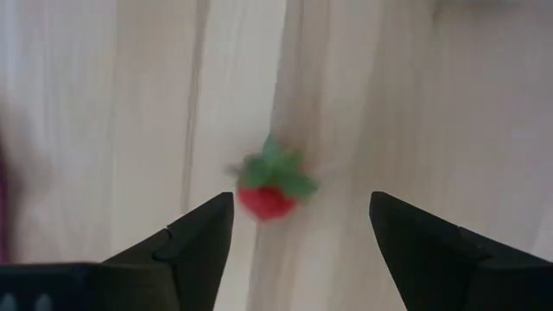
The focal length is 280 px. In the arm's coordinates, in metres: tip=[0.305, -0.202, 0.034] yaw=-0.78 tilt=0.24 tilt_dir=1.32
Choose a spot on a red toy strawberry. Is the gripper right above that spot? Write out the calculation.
Red toy strawberry: at (275, 186)
Where the gripper would land: (307, 182)
Error right in the picture ~ -0.017 m
Error up in the picture ~ -0.001 m
Picture right, in the arm's axes = (cos(yaw), sin(yaw)) = (cos(-0.78), sin(-0.78)) = (0.711, -0.703)
Picture up, in the arm's axes = (-sin(yaw), cos(yaw)) = (0.703, 0.711)
Move = error right * picture right + error up * picture up = -0.017 * (0.711, -0.703) + (-0.001) * (0.703, 0.711) = (-0.013, 0.011) m
Goal = tip + move = (0.305, -0.202) + (-0.013, 0.011) = (0.292, -0.191) m
Distance to move = sqrt((-0.013)**2 + 0.011**2) = 0.017 m
Lined up (within 0.02 m)? 0.017 < 0.02, so yes
